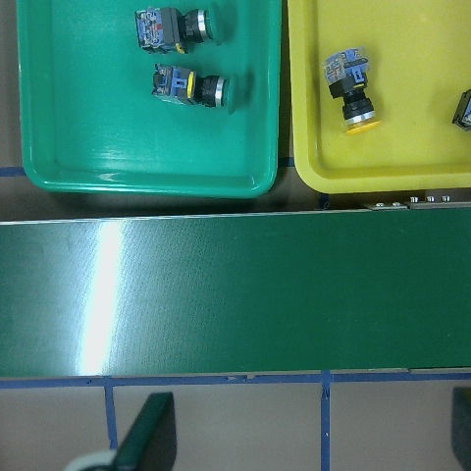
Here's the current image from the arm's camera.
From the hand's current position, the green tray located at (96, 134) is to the left.
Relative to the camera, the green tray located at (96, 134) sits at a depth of 46.7cm.
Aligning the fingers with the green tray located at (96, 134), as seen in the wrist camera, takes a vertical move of 13.3cm up.
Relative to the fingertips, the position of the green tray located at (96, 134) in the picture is higher.
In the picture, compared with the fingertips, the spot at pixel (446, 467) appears lower.
